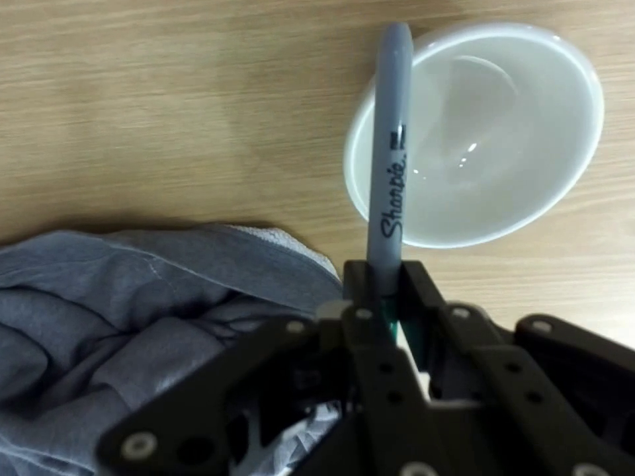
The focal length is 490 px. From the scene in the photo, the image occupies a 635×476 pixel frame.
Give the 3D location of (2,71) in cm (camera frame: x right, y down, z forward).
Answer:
(-17.9, -9.5, 26.9)

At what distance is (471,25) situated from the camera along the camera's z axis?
0.716 feet

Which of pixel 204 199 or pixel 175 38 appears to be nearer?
pixel 175 38

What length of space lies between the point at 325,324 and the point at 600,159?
29.2cm

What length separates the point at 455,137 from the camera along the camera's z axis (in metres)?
0.319

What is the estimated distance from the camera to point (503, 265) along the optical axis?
1.311 ft

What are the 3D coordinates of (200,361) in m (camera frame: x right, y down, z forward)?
(-0.082, 0.087, 0.336)

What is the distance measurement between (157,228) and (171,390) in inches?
10.59

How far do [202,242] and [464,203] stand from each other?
0.574 feet

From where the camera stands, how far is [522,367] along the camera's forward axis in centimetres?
10.0

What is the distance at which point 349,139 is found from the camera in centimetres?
24.3

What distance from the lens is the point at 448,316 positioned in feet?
0.419

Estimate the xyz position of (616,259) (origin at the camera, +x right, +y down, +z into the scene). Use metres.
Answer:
(0.241, 0.017, 0.405)

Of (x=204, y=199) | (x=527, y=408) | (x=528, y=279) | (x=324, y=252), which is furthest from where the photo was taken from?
(x=528, y=279)

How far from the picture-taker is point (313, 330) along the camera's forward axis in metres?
0.121

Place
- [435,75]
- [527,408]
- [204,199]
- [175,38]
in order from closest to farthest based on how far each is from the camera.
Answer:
1. [527,408]
2. [175,38]
3. [435,75]
4. [204,199]

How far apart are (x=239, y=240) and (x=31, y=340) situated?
0.636ft

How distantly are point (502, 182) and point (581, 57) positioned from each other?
9.7 cm

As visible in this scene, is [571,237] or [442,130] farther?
[571,237]

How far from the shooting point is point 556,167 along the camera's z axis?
0.270m

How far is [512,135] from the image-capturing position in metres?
0.312

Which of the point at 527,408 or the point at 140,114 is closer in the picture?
the point at 527,408

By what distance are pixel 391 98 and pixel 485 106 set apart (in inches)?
7.07
